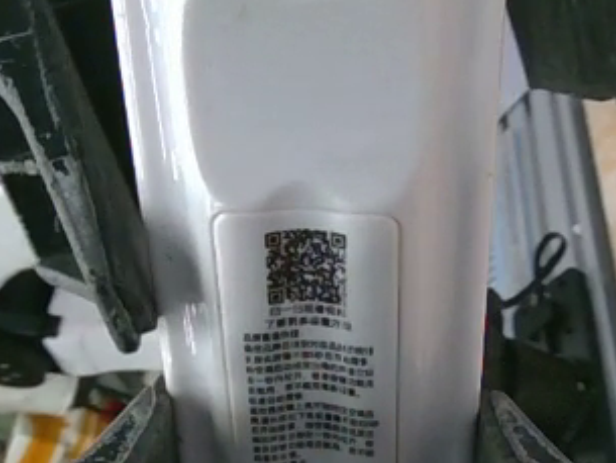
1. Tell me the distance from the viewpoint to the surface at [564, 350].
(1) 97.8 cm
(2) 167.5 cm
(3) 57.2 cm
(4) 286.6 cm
3
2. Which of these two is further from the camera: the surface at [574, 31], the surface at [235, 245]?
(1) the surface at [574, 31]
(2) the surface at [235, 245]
1
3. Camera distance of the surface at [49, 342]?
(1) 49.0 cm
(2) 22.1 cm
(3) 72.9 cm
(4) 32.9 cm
1
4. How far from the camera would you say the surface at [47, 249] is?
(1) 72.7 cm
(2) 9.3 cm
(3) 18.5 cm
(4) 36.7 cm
3
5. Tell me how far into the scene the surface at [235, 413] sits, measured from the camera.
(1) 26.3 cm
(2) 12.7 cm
2
